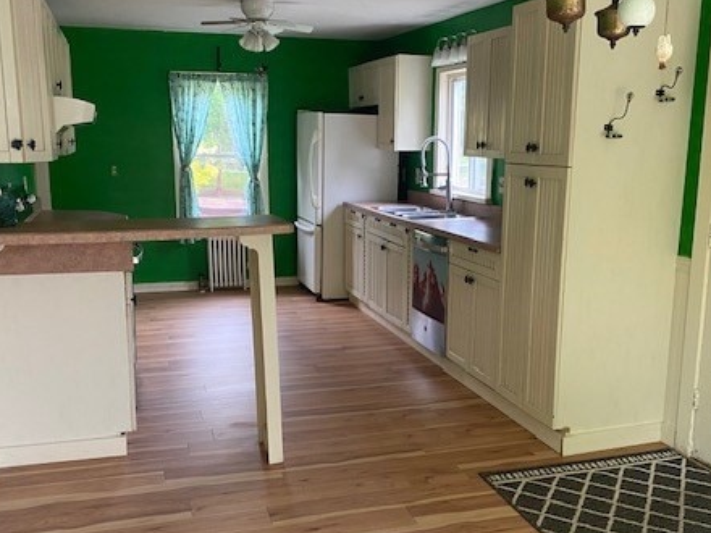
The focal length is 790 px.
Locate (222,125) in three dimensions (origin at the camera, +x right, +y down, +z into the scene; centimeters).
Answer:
(-125, -133, 757)

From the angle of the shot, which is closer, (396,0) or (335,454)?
(335,454)

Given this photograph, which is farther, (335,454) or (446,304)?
(446,304)

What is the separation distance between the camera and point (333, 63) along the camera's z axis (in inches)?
305

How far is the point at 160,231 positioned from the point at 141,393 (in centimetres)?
163

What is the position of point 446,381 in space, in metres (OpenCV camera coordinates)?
(0.57, 0.72, 4.86)

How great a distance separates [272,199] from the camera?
779 cm

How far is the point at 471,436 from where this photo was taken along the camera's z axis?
3.95 metres

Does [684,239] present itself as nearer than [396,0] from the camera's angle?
Yes

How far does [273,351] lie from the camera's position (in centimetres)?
358

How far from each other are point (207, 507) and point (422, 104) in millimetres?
4142

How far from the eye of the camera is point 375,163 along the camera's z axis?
7.02 m

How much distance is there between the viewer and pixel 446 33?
6184mm

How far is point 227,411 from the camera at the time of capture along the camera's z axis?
434 cm

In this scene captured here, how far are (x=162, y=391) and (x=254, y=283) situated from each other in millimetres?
1417

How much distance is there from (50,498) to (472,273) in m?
2.47

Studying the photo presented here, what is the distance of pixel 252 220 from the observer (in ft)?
11.7

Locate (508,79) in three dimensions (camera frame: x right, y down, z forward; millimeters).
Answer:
(821, -1000, 4230)

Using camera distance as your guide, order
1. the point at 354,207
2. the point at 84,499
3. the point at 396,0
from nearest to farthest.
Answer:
the point at 84,499 → the point at 396,0 → the point at 354,207

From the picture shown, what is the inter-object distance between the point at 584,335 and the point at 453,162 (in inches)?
112

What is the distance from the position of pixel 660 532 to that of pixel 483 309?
171 centimetres

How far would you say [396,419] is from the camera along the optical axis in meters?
4.21

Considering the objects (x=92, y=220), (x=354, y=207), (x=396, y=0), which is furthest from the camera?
(x=354, y=207)
